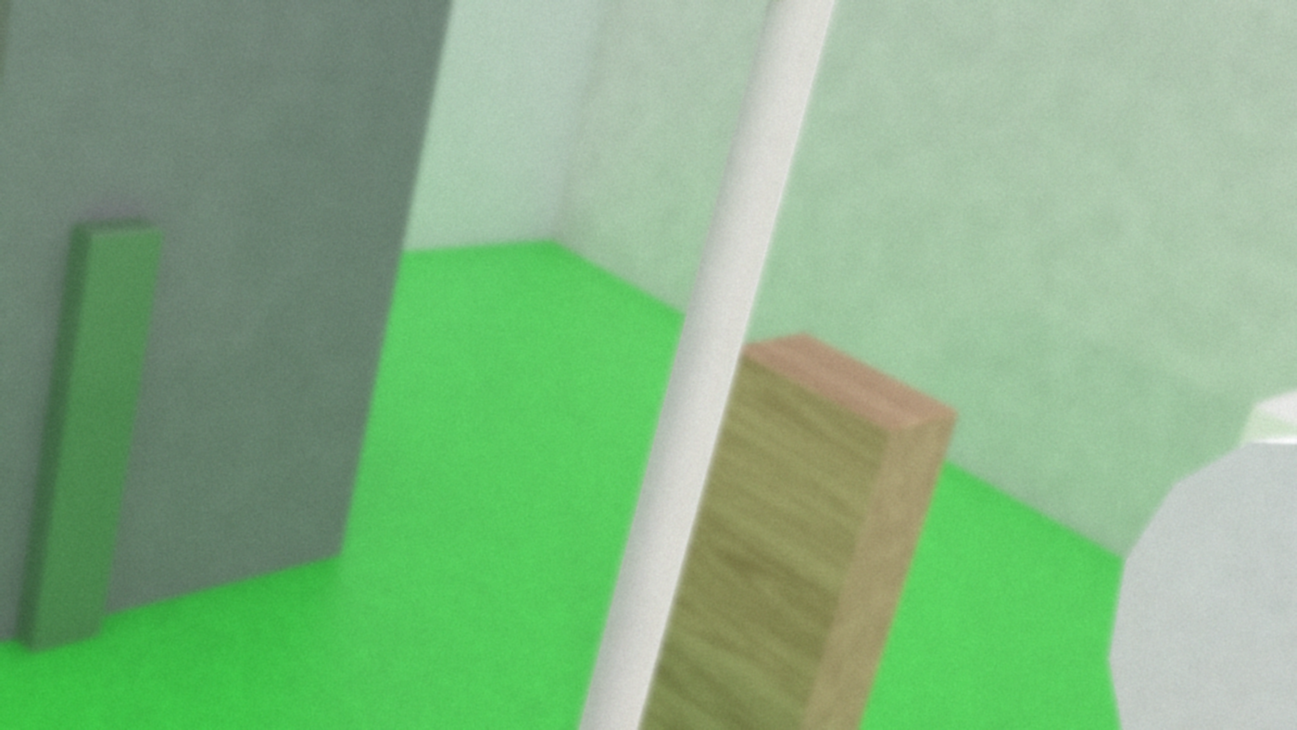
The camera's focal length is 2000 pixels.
Operator: Taking the surface at (1200, 602) as the reference, how far behind it is the surface at (604, 503) in depth?
Robot: 252 centimetres
Operator: Taking the surface at (1269, 725) as the reference, how far behind it is the surface at (1089, 679) in depth?
Robot: 238 centimetres
Operator: The surface at (1189, 699) is how far from the surface at (1089, 679)?
Robot: 244 centimetres
Operator: The surface at (1189, 699) is how far from the camera?
Robot: 43 centimetres
Operator: What's the camera's distance to the surface at (1236, 707)?
Robot: 42 centimetres
